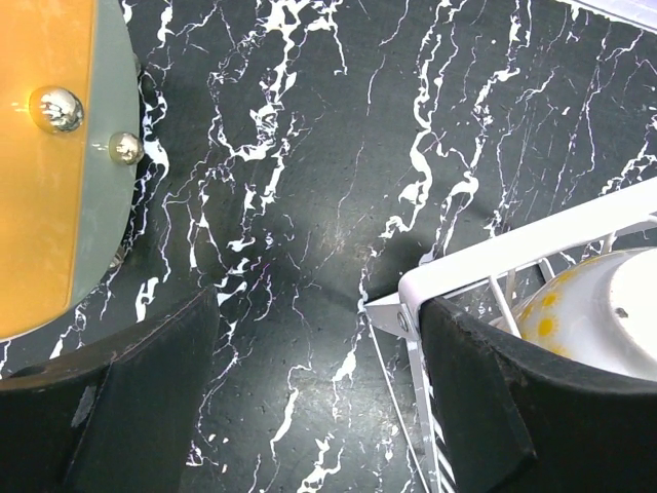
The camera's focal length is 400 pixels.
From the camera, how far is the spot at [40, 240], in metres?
0.203 metres.
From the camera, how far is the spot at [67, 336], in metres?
0.332 metres.
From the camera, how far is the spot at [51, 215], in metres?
0.210 metres.
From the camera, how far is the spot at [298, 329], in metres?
0.338 metres.
